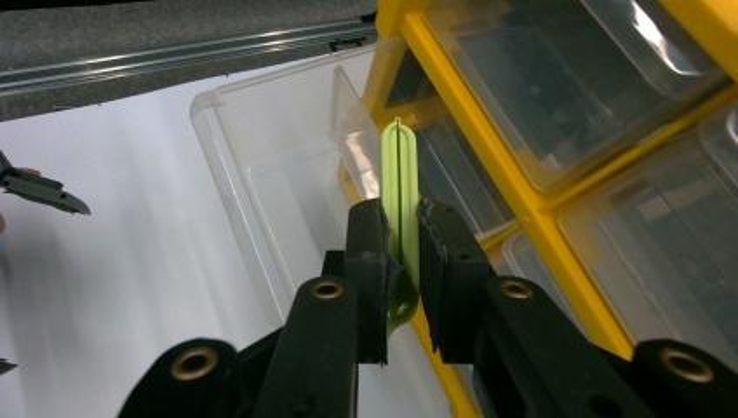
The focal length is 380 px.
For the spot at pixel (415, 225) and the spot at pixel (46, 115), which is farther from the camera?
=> spot at pixel (46, 115)
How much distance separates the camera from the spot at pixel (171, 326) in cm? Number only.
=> 31.2
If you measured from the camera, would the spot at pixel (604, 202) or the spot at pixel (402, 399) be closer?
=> spot at pixel (604, 202)
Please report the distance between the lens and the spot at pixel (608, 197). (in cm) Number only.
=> 14.6
